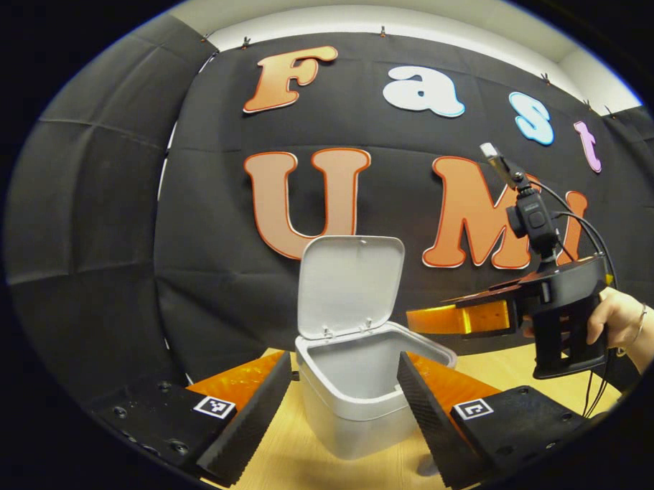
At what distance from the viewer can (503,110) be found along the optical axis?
0.452m

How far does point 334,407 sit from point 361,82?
0.857 metres

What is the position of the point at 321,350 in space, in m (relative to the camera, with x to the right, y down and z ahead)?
(-0.015, 0.231, 0.403)

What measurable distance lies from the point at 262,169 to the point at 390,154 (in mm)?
354

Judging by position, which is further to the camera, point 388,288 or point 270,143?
point 270,143

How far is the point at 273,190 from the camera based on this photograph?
2.013 ft

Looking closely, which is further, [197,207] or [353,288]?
[197,207]

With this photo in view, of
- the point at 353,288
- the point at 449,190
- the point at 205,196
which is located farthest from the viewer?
the point at 205,196

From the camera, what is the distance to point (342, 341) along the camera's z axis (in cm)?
42.2

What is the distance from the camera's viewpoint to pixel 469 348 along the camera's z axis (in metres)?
0.649

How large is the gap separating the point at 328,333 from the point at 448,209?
45.6 centimetres

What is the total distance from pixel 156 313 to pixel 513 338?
4.363 feet

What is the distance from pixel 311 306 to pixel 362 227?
0.941 feet

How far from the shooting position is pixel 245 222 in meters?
0.658

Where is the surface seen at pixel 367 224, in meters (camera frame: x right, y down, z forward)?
(0.105, -0.059, 0.584)

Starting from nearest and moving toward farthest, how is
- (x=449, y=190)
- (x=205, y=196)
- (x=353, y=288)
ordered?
(x=353, y=288) → (x=449, y=190) → (x=205, y=196)

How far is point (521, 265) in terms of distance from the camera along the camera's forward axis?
0.529 m

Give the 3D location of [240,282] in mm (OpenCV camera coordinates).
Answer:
(-275, 132, 680)

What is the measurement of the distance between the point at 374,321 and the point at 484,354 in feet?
1.935

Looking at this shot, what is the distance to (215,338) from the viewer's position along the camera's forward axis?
2.354 feet

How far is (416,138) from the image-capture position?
52.8cm

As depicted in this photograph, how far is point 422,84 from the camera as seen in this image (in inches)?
19.65
